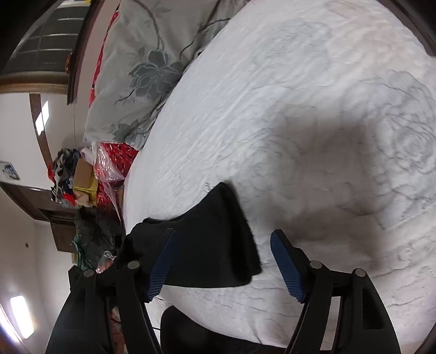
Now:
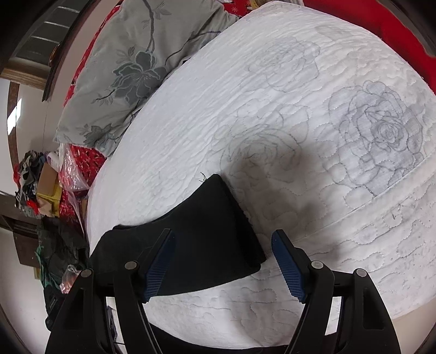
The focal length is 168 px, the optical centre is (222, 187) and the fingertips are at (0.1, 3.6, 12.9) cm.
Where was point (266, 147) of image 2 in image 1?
[270, 155]
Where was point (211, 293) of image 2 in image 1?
[218, 291]
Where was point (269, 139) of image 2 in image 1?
[273, 147]
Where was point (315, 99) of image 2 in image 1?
[326, 97]
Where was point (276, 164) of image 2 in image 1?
[279, 176]
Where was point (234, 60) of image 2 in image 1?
[241, 51]
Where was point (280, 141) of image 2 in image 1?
[284, 150]
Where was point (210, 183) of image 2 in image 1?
[214, 192]
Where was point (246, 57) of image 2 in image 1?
[253, 47]
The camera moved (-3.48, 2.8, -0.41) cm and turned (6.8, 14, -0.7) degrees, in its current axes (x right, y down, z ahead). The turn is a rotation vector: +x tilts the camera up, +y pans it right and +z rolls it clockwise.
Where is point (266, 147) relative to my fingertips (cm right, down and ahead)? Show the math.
In image 1: (270, 155)
Lens distortion: small
Without the rotation = (270, 155) rotated by (-6.8, -14, 0.7) degrees = (228, 177)
Shift in x = 228 - 266 = -38 px
Pixels from centre = 228 - 222 = 6 px
Depth = (focal length * move right - pixels from centre * move ahead) / shift = (168 * (-3.48) - 6 * (-0.41)) / (-38) = (-584.64 - (-2.46)) / (-38) = -582.18 / (-38) = 15.3 cm
Right of the camera: about 4.2 cm
Down from the camera: about -3.8 cm
Offset = (right, down, depth) - fingertips = (4.2, -3.8, 15.3) - (0.1, 3.6, 12.9) = (4.1, -7.4, 2.4) cm
Would closing now pinch that exact spot? no
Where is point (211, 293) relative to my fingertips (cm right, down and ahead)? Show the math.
In image 1: (218, 291)
Lens distortion: noticeable, but triangulation still works here
Without the rotation = (218, 291) rotated by (-6.8, -14, 0.7) degrees = (172, 326)
Shift in x = 172 - 211 = -39 px
Pixels from centre = 172 - 222 = -50 px
Depth = (focal length * move right - pixels from centre * move ahead) / shift = (168 * (-3.48) - (-50) * (-0.41)) / (-39) = (-584.64 - 20.5) / (-39) = -605.14 / (-39) = 15.5 cm
Right of the camera: about -1.1 cm
Down from the camera: about 11.6 cm
Offset = (right, down, depth) - fingertips = (-1.1, 11.6, 15.5) - (0.1, 3.6, 12.9) = (-1.2, 8.0, 2.6) cm
Would closing now pinch that exact spot? no
